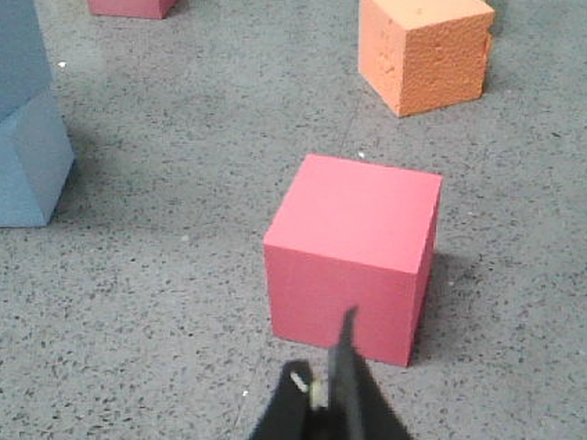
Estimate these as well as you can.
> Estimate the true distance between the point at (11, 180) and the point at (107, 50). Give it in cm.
It's about 19.1 centimeters.
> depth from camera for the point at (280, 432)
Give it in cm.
Its depth is about 8.8 centimeters.
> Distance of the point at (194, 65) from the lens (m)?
Estimated at 0.488 meters.
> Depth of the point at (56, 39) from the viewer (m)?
Looks like 0.524 meters.
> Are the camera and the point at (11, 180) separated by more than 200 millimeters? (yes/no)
yes
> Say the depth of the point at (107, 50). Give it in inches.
20.0 inches, roughly.
